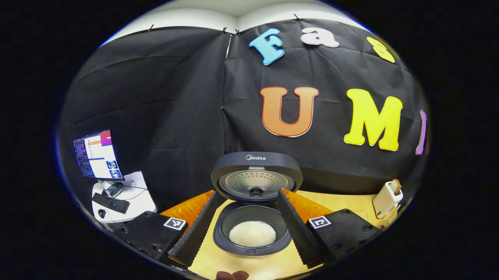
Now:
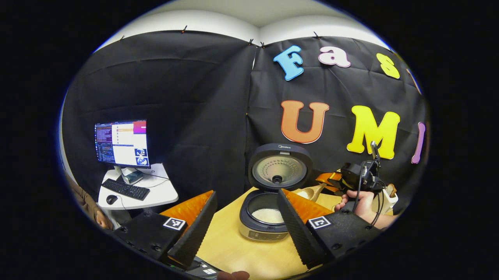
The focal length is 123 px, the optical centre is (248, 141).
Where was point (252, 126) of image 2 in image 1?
[229, 121]
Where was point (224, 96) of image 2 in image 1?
[194, 90]
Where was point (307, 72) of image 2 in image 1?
[288, 53]
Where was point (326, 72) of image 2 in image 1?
[312, 52]
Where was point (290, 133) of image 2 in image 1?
[273, 126]
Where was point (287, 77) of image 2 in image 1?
[265, 62]
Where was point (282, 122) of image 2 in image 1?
[263, 113]
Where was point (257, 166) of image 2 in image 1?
[225, 177]
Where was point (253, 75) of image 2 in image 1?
[227, 64]
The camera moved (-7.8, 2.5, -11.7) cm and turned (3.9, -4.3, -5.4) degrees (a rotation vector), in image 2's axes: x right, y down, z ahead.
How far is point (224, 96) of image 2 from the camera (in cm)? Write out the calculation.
Same point in image 1: (194, 90)
Lens distortion: too large to triangulate
Depth by eye ~ 82.8 cm
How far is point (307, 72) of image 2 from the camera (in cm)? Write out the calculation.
Same point in image 1: (288, 53)
Lens distortion: too large to triangulate
Depth by eye ~ 64.0 cm
